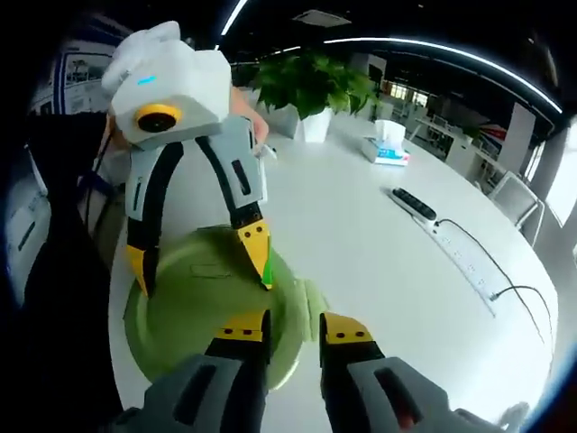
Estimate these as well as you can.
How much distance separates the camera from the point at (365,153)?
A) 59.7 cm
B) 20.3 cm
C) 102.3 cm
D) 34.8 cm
A
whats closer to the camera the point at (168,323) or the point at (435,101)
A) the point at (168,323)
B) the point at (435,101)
A
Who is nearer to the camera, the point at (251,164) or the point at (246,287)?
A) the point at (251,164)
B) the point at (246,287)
A
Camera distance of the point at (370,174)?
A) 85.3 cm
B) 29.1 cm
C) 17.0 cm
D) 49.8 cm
D
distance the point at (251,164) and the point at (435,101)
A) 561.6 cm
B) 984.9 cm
A
